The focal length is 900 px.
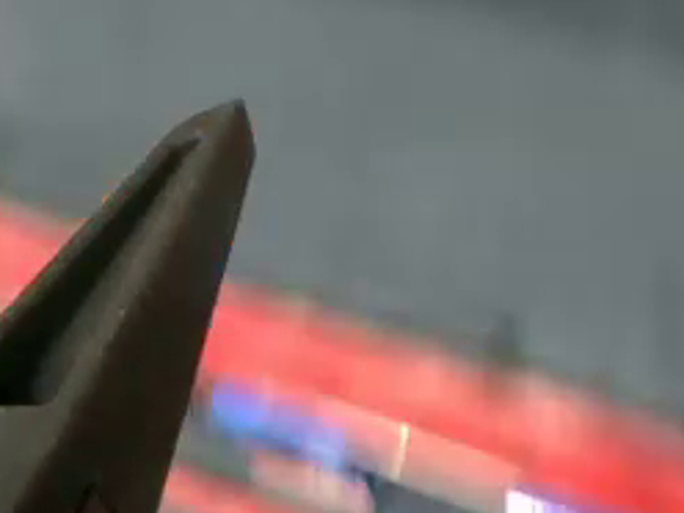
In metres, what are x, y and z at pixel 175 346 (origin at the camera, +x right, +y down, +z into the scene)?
(-0.017, 0.009, 0.105)

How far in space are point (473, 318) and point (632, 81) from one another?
0.373 ft

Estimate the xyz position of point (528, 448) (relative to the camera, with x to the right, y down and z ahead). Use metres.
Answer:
(0.059, 0.060, 0.284)

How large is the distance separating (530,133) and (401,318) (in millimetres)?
85

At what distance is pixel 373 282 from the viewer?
0.310 m

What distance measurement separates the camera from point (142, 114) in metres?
0.364

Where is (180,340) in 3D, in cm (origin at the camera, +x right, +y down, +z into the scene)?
(-1.7, 0.9, 10.7)

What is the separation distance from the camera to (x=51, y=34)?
1.290ft

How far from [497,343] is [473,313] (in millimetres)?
14

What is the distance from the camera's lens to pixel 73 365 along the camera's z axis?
0.298ft

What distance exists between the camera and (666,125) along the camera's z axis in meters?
0.315

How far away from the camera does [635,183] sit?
306 millimetres

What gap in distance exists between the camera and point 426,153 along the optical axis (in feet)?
1.086

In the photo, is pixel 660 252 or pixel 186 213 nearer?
pixel 186 213

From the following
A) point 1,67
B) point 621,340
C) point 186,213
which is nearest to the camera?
point 186,213

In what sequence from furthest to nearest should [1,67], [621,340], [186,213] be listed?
[1,67] → [621,340] → [186,213]

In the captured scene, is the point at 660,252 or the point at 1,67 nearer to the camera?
the point at 660,252

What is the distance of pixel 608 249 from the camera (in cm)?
29.8

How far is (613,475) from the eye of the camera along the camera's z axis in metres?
0.275

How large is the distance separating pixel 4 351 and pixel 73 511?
0.055ft

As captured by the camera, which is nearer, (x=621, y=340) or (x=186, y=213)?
(x=186, y=213)

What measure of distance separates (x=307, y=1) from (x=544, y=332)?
6.97 inches

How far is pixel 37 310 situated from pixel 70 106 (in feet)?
0.969
